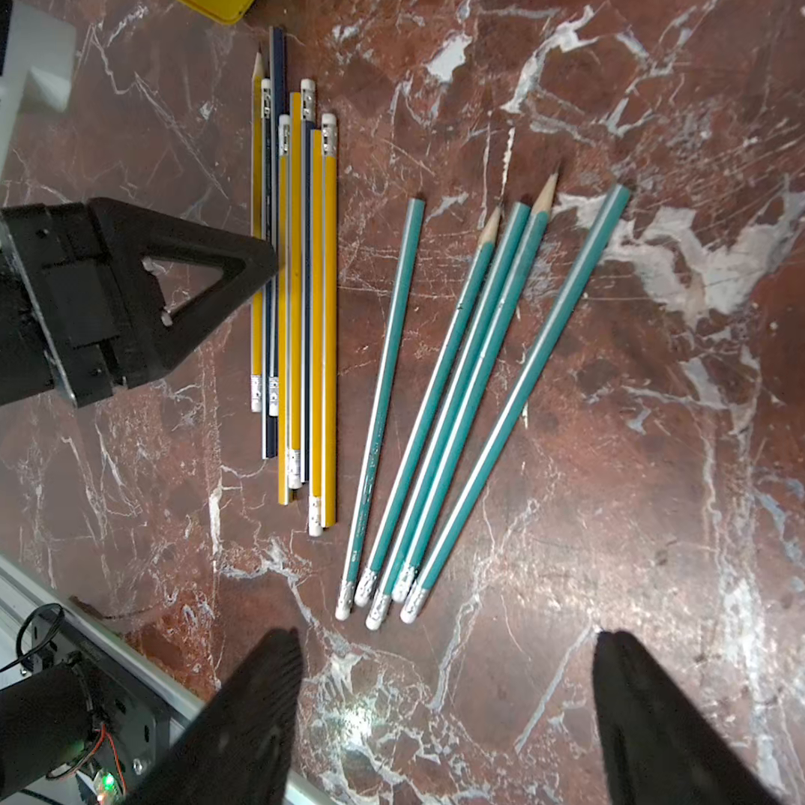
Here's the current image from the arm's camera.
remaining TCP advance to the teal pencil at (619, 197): 11.5 centimetres
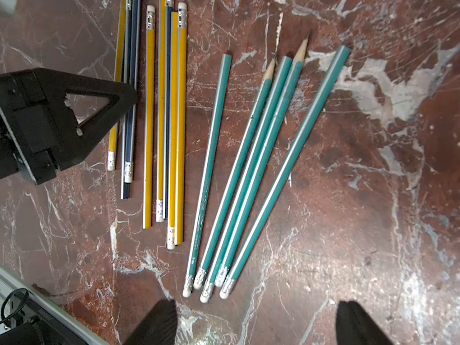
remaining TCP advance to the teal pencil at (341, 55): 10.9 centimetres
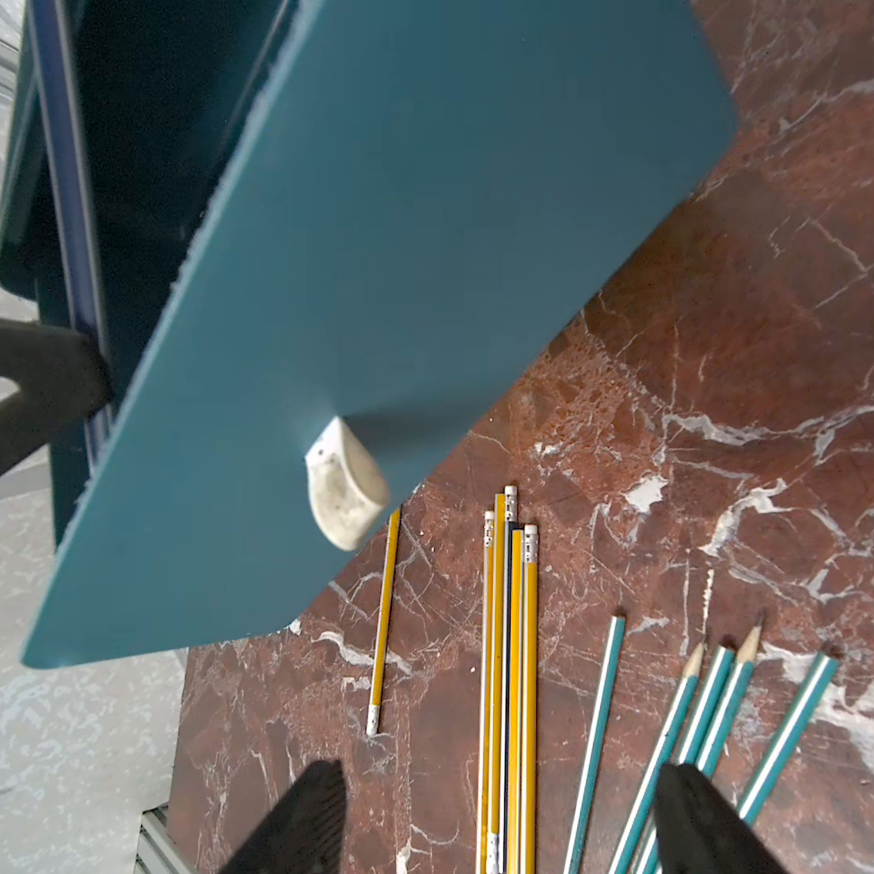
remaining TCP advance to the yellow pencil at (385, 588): 23.5 centimetres
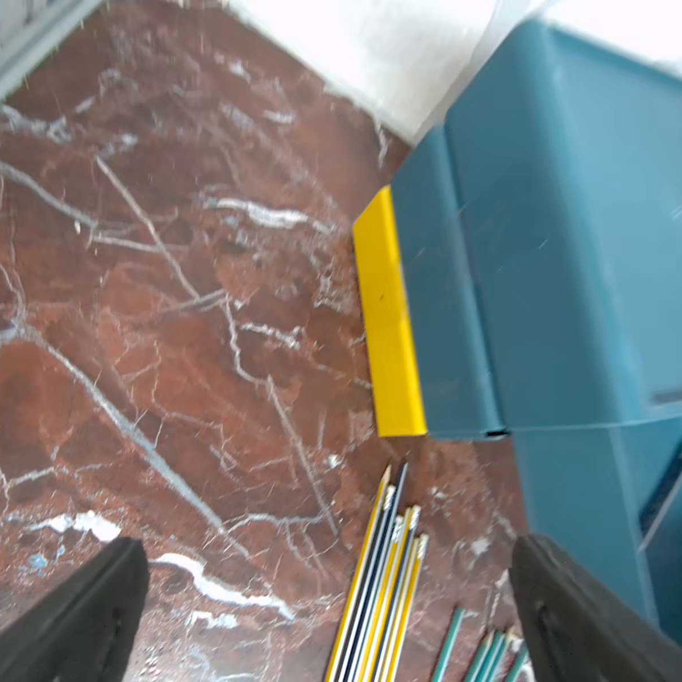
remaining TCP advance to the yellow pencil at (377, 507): 17.9 centimetres
